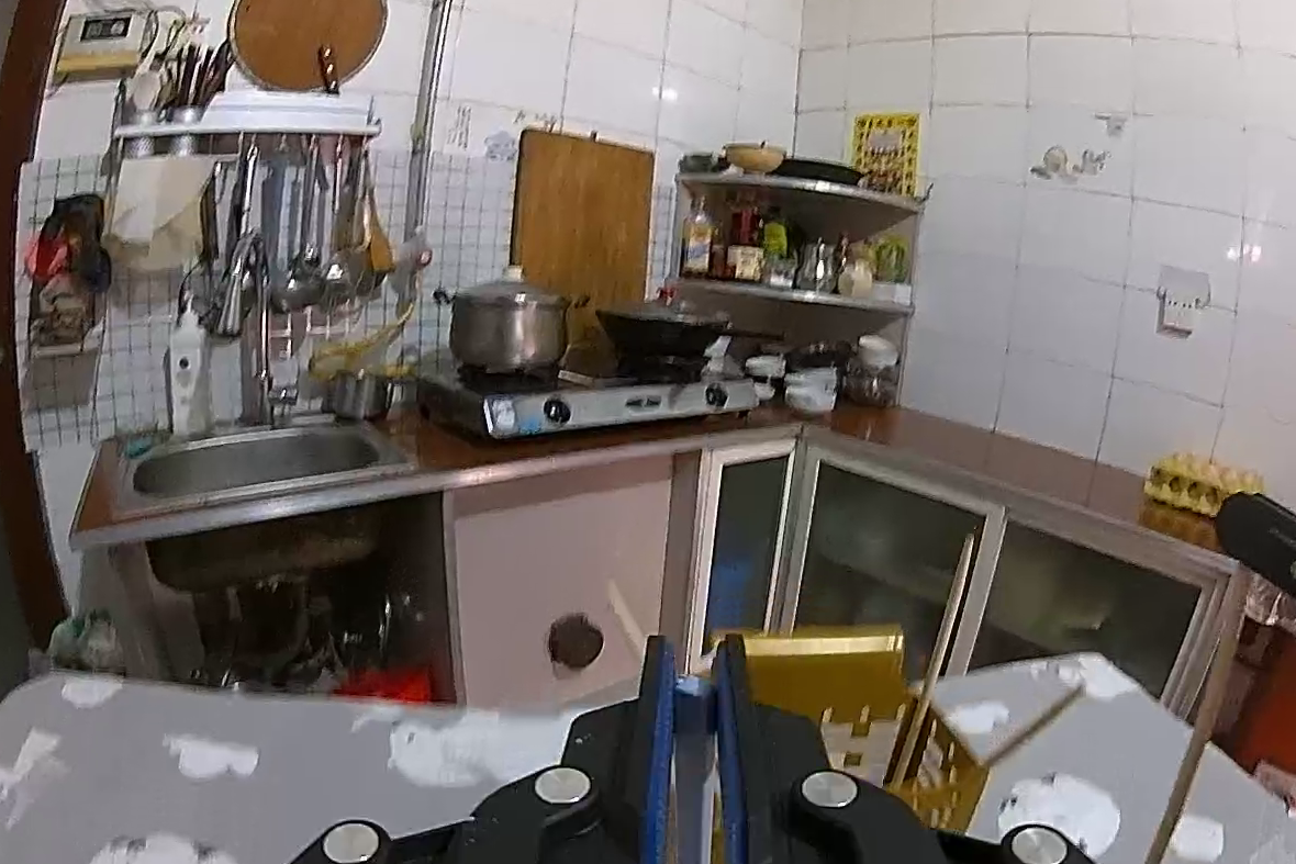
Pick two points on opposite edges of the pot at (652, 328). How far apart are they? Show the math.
True size ≈ 27.7 cm
Edge pixels: (607, 331), (726, 329)
Apparent size = √((726 − 607)² + (331 − 329)²) = 119 px
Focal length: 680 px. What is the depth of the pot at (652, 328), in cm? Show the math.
Depth = focal length × true size ÷ apparent size = 680 × 27.7 ÷ 119 = 158.3 cm
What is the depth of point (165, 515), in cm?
73.0
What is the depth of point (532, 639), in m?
1.329
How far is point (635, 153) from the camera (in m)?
1.738
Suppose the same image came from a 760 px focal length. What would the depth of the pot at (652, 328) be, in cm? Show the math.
Depth = focal length × true size ÷ apparent size = 760 × 27.7 ÷ 119 = 176.9 cm
